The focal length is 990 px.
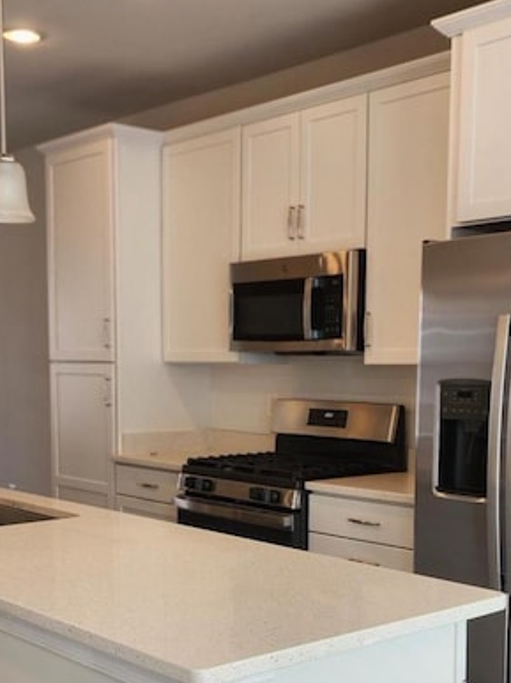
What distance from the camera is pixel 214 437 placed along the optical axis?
484cm

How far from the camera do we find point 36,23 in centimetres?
382

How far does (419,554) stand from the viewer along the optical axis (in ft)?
9.97

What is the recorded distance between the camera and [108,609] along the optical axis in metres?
1.64

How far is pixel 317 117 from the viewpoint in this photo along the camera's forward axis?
3.92 meters

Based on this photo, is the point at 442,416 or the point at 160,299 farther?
the point at 160,299

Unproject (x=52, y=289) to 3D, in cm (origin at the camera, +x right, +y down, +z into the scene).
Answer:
(-102, -25, 498)

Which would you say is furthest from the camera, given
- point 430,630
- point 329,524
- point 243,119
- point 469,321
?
point 243,119

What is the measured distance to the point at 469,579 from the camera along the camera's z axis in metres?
2.87

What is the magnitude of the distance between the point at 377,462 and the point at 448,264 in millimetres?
1248

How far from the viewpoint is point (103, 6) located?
144 inches

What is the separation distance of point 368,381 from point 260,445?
0.72 metres

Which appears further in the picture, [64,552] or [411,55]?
[411,55]

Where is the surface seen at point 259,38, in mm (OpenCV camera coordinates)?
(10, -1172, 4023)

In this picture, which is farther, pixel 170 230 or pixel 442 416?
pixel 170 230

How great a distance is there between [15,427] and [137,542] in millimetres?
4064

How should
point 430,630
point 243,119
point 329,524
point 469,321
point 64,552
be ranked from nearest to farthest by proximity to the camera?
point 430,630, point 64,552, point 469,321, point 329,524, point 243,119

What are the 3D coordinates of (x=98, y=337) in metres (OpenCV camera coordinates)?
(-0.74, -0.01, 4.66)

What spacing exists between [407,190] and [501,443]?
1185 millimetres

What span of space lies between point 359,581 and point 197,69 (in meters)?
3.07

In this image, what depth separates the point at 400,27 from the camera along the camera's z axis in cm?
390

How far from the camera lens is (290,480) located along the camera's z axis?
11.8ft

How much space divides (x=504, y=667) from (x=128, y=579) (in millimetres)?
1397
